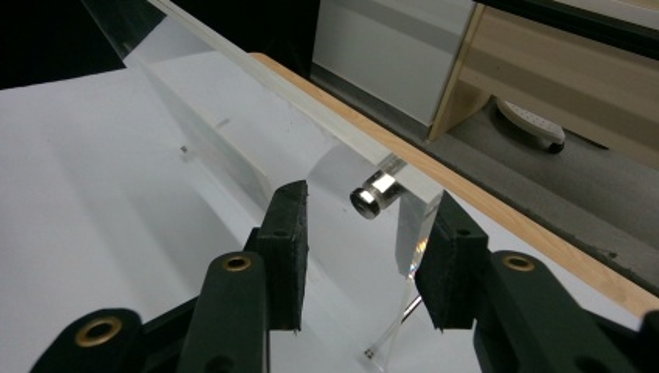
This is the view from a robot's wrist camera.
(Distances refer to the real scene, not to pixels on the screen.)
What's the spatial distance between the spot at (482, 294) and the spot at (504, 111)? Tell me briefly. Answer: I'd say 1.873 m.
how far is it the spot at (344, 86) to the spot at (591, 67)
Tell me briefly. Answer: Roughly 1.055 m.
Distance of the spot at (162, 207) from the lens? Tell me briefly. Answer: Maybe 0.345 m.
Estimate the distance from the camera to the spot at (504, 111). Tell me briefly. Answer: It's about 1.690 m away.
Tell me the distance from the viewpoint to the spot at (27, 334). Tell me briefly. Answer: Depth: 0.245 m.
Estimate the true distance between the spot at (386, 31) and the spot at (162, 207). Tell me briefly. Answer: Close to 1.390 m.
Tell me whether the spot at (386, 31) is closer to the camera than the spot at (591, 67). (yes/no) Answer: no
